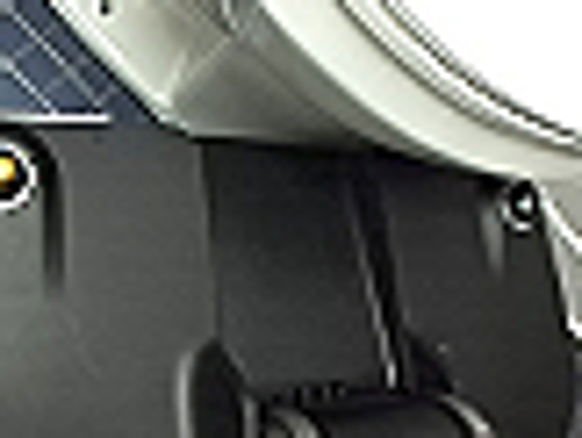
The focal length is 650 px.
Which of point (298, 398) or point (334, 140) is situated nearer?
point (298, 398)

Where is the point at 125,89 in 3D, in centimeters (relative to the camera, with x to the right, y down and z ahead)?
(-21.5, -16.8, 82.7)

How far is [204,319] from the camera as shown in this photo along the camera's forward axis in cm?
50.6

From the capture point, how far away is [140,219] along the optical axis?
1.666ft

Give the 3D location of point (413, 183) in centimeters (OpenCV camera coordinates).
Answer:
(11.9, -3.5, 66.9)

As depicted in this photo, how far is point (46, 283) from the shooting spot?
17.83 inches

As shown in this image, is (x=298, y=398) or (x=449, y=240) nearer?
(x=298, y=398)

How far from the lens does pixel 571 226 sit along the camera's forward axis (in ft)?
3.393

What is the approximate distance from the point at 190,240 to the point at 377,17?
8.58 inches

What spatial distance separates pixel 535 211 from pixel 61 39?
0.593 m

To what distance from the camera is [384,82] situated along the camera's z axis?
494 millimetres

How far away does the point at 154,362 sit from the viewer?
474 mm

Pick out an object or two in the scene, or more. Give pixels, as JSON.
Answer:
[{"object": "white toilet", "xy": [204, 32]}]

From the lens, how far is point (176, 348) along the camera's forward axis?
1.593 feet

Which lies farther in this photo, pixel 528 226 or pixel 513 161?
pixel 528 226

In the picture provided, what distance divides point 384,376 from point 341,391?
0.053m

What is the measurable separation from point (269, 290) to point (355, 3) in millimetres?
254

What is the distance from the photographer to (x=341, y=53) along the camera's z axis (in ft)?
1.600
